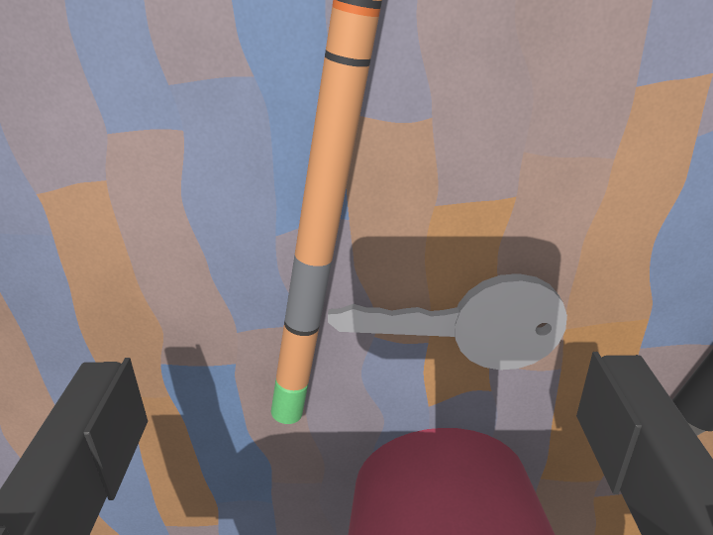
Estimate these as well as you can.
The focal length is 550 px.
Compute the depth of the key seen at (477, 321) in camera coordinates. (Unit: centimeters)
Approximately 13.7 centimeters.

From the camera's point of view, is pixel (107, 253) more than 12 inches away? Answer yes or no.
No.

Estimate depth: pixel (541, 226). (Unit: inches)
Approximately 5.0 inches.

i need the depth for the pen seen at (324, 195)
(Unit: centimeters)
Approximately 11.4 centimeters.

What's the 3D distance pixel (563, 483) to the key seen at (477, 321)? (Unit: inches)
Approximately 2.9 inches.

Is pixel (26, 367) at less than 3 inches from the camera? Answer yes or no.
No.

